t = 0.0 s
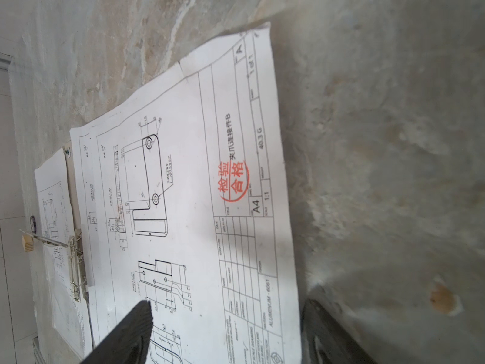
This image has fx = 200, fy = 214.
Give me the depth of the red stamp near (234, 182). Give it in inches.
4.6

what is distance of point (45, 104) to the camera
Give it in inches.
12.8

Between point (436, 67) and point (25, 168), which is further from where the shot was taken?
point (25, 168)

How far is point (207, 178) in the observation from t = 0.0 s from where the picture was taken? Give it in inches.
5.0

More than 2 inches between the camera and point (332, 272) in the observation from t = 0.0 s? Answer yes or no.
Yes.

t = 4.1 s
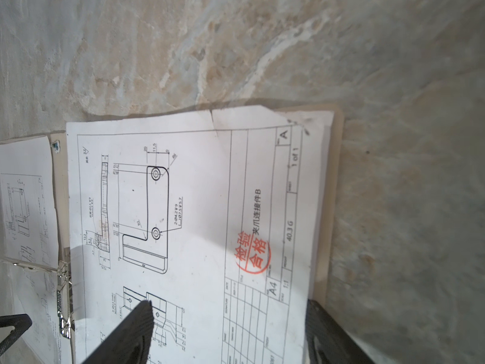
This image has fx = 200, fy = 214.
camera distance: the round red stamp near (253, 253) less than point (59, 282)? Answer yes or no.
Yes.

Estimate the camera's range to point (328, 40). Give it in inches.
3.7

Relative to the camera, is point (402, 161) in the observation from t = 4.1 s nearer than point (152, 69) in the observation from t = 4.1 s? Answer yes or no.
Yes.

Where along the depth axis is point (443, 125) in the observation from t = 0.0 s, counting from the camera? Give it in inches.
2.9

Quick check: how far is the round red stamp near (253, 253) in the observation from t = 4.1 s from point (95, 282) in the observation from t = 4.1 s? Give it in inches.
7.2

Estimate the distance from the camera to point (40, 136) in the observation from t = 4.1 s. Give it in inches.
9.1

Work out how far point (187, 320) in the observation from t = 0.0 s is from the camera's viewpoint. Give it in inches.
5.6

